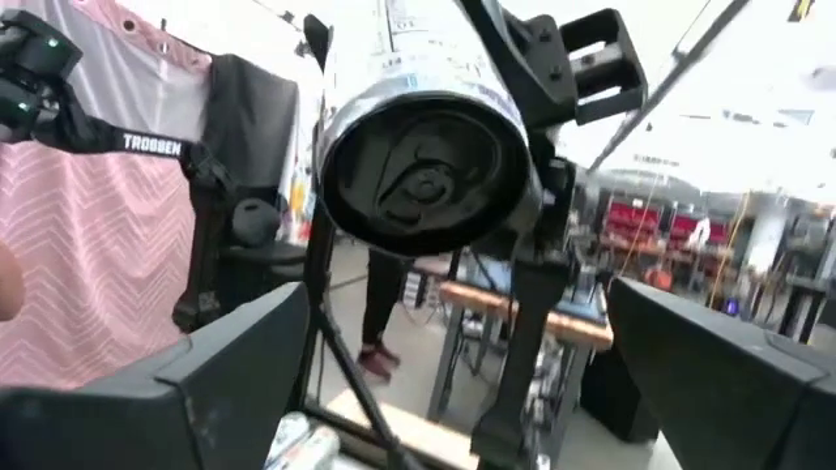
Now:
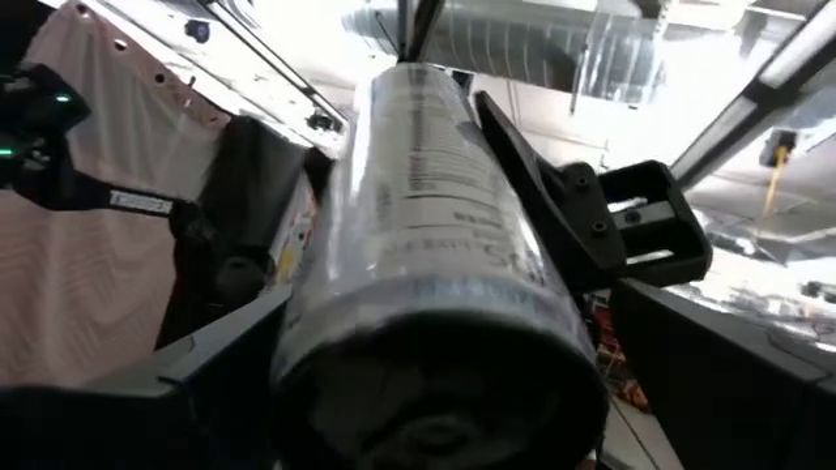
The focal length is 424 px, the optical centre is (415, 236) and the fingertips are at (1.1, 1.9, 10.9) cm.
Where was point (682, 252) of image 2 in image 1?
[624, 86]
